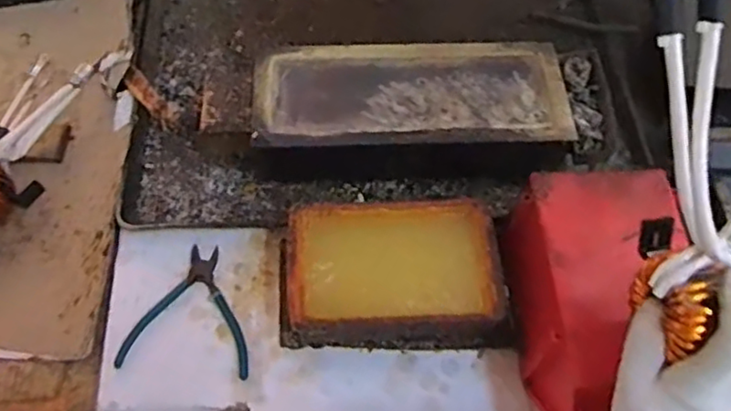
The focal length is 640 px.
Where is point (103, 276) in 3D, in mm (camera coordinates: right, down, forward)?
(-277, 75, 682)

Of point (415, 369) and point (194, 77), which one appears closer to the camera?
point (415, 369)

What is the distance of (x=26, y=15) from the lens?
891mm

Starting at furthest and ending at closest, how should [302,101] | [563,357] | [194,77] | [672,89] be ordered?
1. [194,77]
2. [302,101]
3. [563,357]
4. [672,89]

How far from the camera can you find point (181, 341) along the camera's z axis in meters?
0.639

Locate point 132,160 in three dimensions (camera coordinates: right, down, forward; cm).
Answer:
(-26.6, -5.2, 73.4)

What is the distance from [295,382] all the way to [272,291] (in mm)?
102

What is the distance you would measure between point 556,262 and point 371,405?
21.6 centimetres

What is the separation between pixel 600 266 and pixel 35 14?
0.805m

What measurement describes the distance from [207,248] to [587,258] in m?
0.387

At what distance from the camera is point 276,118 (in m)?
0.682

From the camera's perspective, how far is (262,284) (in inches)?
26.72

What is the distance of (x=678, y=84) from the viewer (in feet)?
1.335

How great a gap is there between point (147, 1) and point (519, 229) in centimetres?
59.9

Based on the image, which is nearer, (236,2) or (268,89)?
(268,89)

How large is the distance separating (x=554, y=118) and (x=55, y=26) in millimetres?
671

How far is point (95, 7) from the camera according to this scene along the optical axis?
2.840 feet

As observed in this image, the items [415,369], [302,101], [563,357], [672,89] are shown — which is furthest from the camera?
[302,101]

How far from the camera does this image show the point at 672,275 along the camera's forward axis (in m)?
0.443

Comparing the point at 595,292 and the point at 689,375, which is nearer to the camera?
the point at 689,375

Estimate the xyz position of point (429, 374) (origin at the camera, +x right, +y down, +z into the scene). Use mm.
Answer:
(63, 165, 625)

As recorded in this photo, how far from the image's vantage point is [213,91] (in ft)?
2.349

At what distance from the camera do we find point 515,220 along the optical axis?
62.4 cm
